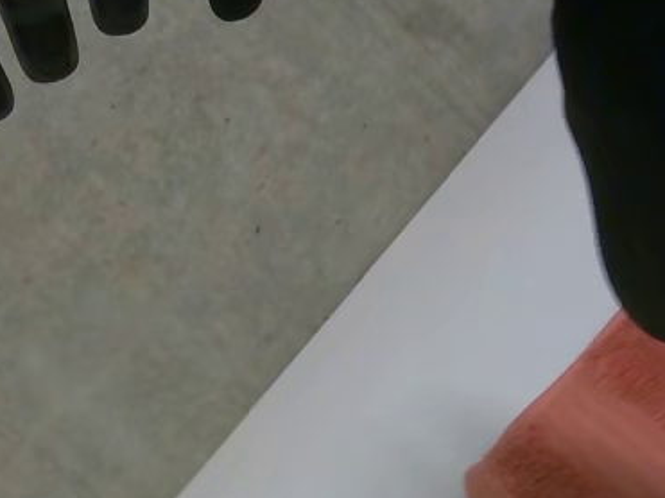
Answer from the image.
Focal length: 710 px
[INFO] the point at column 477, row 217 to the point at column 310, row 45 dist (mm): 215
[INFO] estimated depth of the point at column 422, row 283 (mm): 523
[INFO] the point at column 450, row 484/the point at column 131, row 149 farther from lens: point at column 131, row 149
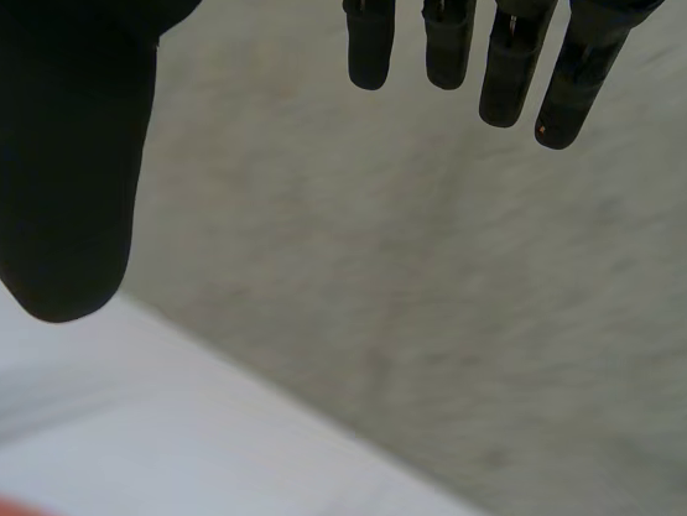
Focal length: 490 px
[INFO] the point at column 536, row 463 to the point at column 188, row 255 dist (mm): 572
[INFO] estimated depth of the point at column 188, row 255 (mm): 775
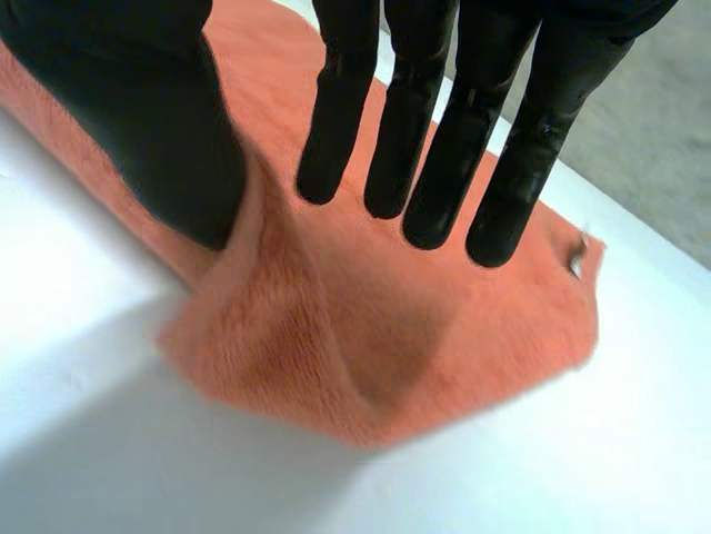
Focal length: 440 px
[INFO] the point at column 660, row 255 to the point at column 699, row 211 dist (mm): 103
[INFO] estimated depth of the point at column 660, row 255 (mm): 520
